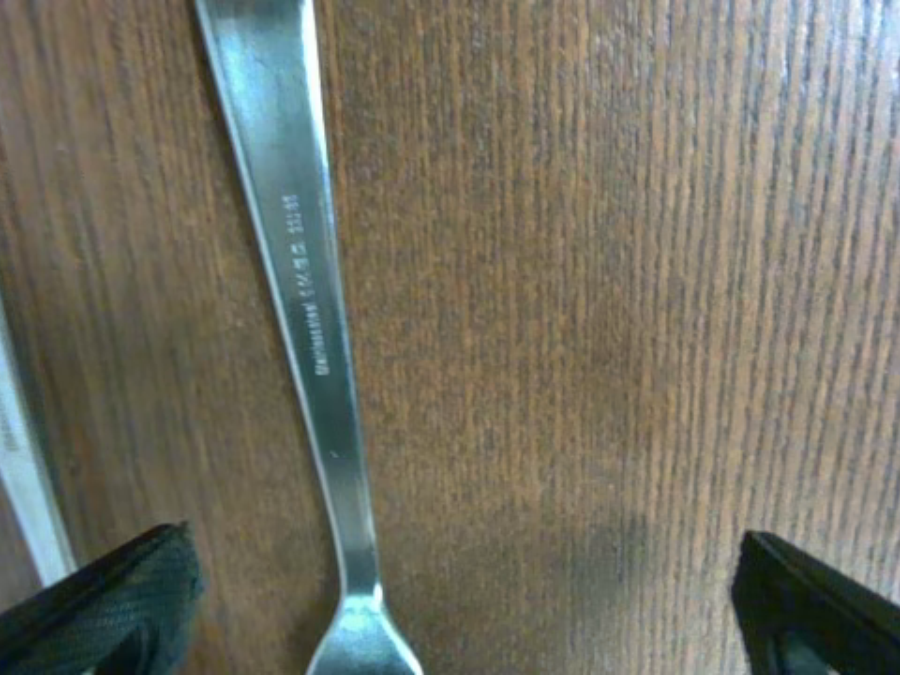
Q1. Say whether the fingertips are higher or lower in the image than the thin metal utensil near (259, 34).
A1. lower

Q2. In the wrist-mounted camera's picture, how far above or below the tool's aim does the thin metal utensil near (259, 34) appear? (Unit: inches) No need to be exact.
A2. up 3 inches

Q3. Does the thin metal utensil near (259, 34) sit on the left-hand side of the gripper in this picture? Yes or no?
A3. yes

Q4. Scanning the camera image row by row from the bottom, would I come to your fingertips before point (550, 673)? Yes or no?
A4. no

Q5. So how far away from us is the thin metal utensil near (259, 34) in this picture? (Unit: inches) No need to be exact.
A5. around 4 inches

